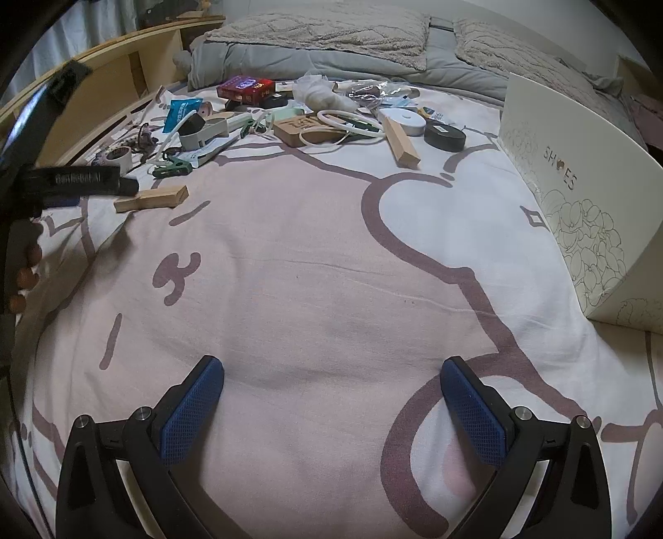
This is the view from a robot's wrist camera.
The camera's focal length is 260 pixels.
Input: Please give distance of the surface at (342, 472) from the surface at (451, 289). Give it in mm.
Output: 98 mm.
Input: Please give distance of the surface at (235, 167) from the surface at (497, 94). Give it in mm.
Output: 767 mm.
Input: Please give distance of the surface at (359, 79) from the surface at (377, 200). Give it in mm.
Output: 630 mm.
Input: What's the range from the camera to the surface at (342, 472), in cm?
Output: 7.5 cm.
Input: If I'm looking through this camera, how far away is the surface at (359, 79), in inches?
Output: 21.0 in.
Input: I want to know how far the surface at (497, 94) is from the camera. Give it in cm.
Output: 46.6 cm.
